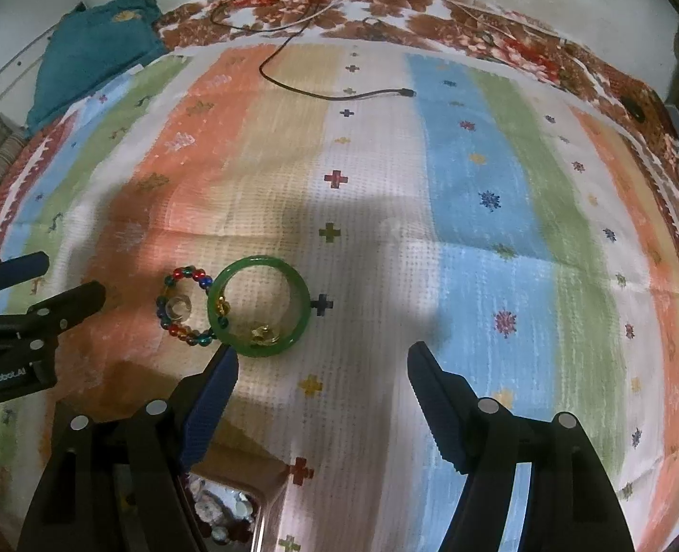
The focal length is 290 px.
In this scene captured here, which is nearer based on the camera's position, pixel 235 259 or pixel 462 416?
pixel 462 416

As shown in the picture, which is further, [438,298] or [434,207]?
[434,207]

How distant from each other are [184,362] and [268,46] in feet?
1.644

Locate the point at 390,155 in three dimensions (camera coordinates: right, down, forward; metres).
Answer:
(0.049, -0.116, 0.263)

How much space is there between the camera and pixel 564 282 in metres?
0.208

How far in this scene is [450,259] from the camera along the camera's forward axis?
209 mm

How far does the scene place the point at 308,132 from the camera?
278 millimetres

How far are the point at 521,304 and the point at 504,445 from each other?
0.576ft

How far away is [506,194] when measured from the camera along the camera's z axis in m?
0.247

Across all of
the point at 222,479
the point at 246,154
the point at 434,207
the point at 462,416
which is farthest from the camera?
the point at 246,154

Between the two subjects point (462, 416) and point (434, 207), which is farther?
point (434, 207)

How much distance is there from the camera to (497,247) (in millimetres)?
217

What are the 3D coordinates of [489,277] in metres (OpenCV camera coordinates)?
(0.116, 0.001, 0.206)

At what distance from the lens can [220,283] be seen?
0.668 feet

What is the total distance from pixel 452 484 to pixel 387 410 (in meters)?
0.072

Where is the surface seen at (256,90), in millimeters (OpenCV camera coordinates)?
(-105, -241, 316)

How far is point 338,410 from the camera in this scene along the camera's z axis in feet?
0.566

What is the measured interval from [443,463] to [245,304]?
0.176 metres

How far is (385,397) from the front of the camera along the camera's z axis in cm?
17.5

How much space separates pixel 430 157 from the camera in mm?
264

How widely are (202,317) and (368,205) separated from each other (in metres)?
0.157

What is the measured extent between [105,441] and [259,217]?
0.661 feet

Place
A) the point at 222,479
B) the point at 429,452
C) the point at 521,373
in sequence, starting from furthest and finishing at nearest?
the point at 521,373
the point at 429,452
the point at 222,479
